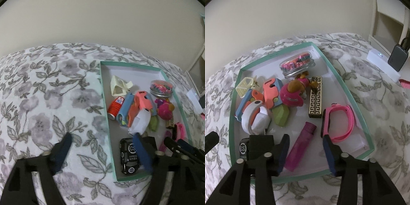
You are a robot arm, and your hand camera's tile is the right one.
Distance of the surface at 275,33 from the lens, in mm?
Answer:
328
Is the surface at 273,161 less than 100 mm away from where the picture was taken?
Answer:
yes
In the actual world, the teal tray @ 347,93 is how far from the surface at 232,113, in mm?
Answer:
230
